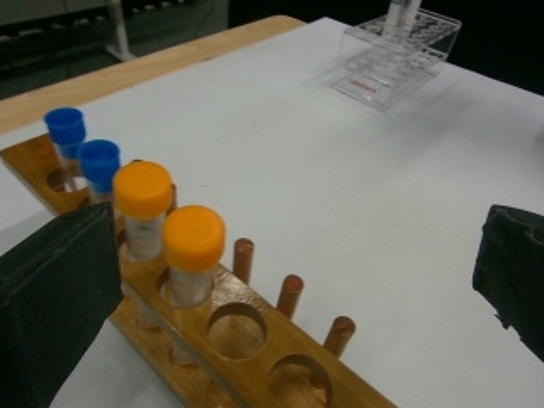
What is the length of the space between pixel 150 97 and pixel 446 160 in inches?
12.81

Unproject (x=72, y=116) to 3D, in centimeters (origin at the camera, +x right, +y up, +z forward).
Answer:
(-9.2, 4.0, 16.6)

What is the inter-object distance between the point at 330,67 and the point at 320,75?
34 millimetres

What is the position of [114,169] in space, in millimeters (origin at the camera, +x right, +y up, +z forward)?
(-65, 14, 151)

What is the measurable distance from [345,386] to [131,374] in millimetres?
132

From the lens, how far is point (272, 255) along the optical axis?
273 mm

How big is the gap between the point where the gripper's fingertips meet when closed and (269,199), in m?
0.20

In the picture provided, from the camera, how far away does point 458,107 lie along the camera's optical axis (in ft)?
1.53

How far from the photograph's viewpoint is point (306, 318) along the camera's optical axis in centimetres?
24.0

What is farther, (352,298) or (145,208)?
(352,298)

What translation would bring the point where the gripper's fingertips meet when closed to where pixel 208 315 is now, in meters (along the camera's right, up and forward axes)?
(-0.031, -0.036, 0.029)

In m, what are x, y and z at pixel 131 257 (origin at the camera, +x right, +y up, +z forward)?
(-0.061, -0.023, 0.158)

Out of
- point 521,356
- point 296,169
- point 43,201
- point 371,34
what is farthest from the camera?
point 371,34

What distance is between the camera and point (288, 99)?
0.44 meters

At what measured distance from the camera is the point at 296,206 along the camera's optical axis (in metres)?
0.31

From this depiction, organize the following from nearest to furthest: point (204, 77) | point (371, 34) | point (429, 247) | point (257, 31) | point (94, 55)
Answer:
1. point (429, 247)
2. point (371, 34)
3. point (204, 77)
4. point (257, 31)
5. point (94, 55)

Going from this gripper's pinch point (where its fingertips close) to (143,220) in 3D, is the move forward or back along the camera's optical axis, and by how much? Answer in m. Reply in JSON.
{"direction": "forward", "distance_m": 0.024}

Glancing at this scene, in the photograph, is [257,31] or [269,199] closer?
[269,199]

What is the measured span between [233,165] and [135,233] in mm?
204

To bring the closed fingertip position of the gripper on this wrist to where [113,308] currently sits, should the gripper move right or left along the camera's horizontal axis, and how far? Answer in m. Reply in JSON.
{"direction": "left", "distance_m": 0.043}

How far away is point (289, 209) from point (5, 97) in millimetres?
1625

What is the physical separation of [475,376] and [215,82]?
390 mm

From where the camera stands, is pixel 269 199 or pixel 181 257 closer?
pixel 181 257

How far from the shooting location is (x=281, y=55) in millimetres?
526

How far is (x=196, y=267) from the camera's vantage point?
12.1 centimetres

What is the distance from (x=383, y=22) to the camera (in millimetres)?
478

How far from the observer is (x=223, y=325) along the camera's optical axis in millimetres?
159
